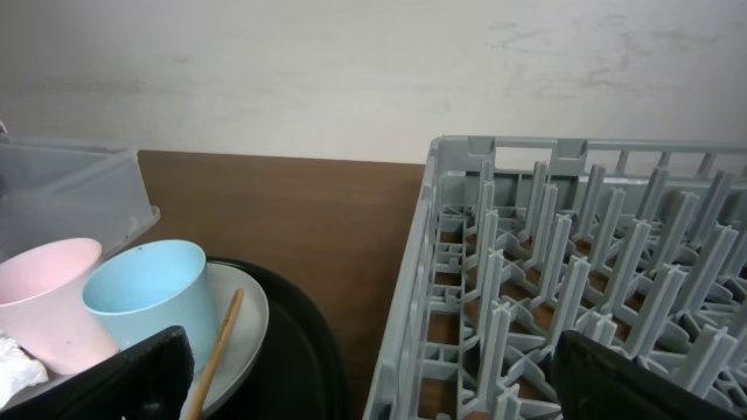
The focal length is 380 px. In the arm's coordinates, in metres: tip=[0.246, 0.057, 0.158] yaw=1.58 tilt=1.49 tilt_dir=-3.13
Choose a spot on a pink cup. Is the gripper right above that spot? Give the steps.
Pink cup: at (48, 321)
Going straight down, the gripper lands: below the image
Gap right in the image ≈ -0.220 m
Gap up in the image ≈ 0.113 m
Image right, in the arm's axes = (cos(yaw), sin(yaw)) = (cos(1.58), sin(1.58)) = (-0.009, 1.000)
Image up, in the arm's axes = (-sin(yaw), cos(yaw)) = (-1.000, -0.009)
Move = gap right * image right + gap up * image up = -0.220 * (-0.009, 1.000) + 0.113 * (-1.000, -0.009) = (-0.111, -0.221) m
Target = tip + move = (0.246, 0.057) + (-0.111, -0.221) = (0.135, -0.164) m
Length of the move = sqrt((-0.111)^2 + (-0.221)^2) = 0.247 m
Lined up (within 0.02 m)? 0.247 >= 0.02, so no
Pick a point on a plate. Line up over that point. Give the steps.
Plate: at (229, 279)
Going straight down, the gripper lands: below the image
Gap right in the image ≈ -0.145 m
Gap up in the image ≈ 0.215 m
Image right, in the arm's axes = (cos(yaw), sin(yaw)) = (cos(1.58), sin(1.58)) = (-0.009, 1.000)
Image up, in the arm's axes = (-sin(yaw), cos(yaw)) = (-1.000, -0.009)
Move = gap right * image right + gap up * image up = -0.145 * (-0.009, 1.000) + 0.215 * (-1.000, -0.009) = (-0.214, -0.147) m
Target = tip + move = (0.246, 0.057) + (-0.214, -0.147) = (0.032, -0.090) m
Length of the move = sqrt((-0.214)^2 + (-0.147)^2) = 0.260 m
Lined up before the move (within 0.02 m)? 0.260 >= 0.02, so no
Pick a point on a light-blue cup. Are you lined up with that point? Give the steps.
Light-blue cup: at (146, 291)
Going straight down, the gripper lands: below the image
Gap right in the image ≈ -0.174 m
Gap up in the image ≈ 0.147 m
Image right, in the arm's axes = (cos(yaw), sin(yaw)) = (cos(1.58), sin(1.58)) = (-0.009, 1.000)
Image up, in the arm's axes = (-sin(yaw), cos(yaw)) = (-1.000, -0.009)
Move = gap right * image right + gap up * image up = -0.174 * (-0.009, 1.000) + 0.147 * (-1.000, -0.009) = (-0.145, -0.175) m
Target = tip + move = (0.246, 0.057) + (-0.145, -0.175) = (0.101, -0.118) m
Length of the move = sqrt((-0.145)^2 + (-0.175)^2) = 0.227 m
Lined up (within 0.02 m)? 0.227 >= 0.02, so no
